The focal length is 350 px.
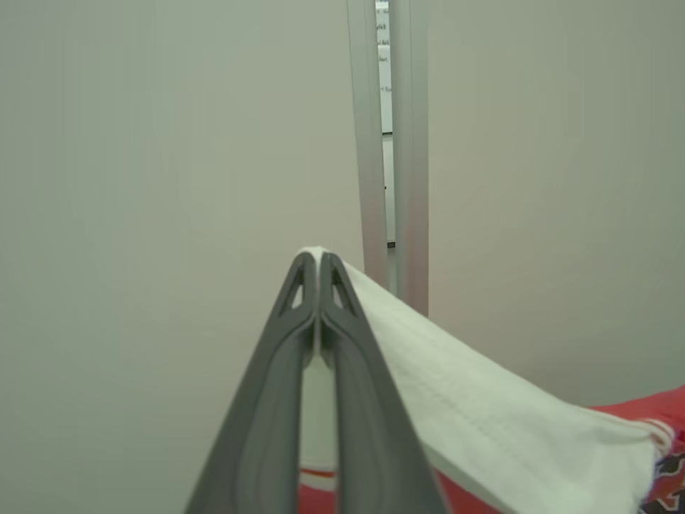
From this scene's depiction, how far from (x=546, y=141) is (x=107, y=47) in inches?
19.25

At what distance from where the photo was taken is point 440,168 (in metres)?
0.407

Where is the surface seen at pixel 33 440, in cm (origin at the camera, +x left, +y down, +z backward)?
(36.0, 21.8, -36.5)

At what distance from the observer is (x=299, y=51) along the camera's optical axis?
0.347 metres

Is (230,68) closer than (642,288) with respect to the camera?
Yes

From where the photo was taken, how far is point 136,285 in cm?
35.6

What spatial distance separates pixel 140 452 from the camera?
1.306 ft

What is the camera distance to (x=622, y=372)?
1.753ft

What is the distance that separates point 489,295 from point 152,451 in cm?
45.7

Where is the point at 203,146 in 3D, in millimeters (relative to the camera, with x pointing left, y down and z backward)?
(143, -114, -344)

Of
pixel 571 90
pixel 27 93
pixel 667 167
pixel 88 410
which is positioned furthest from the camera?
pixel 667 167

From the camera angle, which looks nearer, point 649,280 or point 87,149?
point 87,149

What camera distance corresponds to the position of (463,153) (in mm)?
408

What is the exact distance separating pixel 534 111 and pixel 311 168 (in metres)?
0.268

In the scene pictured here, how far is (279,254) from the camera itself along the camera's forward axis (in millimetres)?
385

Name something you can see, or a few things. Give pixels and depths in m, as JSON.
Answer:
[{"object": "metal strip", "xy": [409, 143], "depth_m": 0.395}]

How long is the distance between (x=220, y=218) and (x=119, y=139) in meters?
0.127

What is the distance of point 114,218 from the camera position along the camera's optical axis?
33.7 cm
